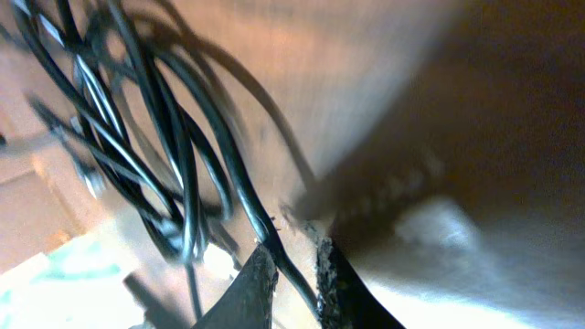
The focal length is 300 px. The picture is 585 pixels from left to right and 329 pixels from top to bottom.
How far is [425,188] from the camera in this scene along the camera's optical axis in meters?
0.061

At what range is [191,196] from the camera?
11.8 centimetres

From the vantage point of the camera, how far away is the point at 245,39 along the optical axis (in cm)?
7.1

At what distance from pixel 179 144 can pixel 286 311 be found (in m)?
0.092

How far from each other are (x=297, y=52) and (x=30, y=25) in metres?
0.203

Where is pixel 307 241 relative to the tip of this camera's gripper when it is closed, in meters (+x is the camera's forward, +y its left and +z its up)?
(0.002, -0.006, 0.009)

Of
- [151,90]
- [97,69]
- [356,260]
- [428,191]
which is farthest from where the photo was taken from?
[97,69]

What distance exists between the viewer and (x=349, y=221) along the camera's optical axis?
81 mm

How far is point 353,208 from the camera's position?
7.8 centimetres

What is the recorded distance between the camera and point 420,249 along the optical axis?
7.0 centimetres

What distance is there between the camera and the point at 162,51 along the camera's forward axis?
0.099 meters

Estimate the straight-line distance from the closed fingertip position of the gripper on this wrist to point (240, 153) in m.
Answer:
0.041

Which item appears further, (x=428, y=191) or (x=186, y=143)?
(x=186, y=143)

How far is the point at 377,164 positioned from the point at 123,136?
14.6 centimetres

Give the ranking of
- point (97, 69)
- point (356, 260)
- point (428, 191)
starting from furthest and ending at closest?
point (97, 69) > point (356, 260) > point (428, 191)

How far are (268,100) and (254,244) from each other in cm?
7.1

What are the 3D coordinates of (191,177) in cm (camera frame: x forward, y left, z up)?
(11.6, 3.9, -0.6)

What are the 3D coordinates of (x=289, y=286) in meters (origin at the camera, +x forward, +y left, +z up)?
(0.123, 0.000, -0.051)

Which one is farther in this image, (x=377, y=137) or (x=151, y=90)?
(x=151, y=90)

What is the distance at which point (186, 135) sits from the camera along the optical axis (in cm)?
11.2

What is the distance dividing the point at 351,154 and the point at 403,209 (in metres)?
0.017

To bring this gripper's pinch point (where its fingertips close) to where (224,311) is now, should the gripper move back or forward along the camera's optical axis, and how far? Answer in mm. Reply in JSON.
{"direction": "back", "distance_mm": 35}

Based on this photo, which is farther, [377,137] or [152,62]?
[152,62]

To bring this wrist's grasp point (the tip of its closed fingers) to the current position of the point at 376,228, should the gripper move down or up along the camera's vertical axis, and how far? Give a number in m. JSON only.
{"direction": "up", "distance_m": 0.018}

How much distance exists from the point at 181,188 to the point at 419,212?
11.6cm

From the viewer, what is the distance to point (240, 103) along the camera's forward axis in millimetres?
84

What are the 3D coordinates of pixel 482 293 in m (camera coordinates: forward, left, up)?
(0.064, -0.042, -0.029)
